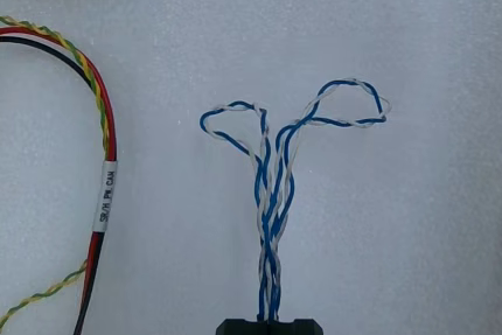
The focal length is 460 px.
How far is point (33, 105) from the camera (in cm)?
15.4
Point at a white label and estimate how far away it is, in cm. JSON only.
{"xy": [110, 171], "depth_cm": 15.2}
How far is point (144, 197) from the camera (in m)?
0.16
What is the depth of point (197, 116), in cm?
15.4
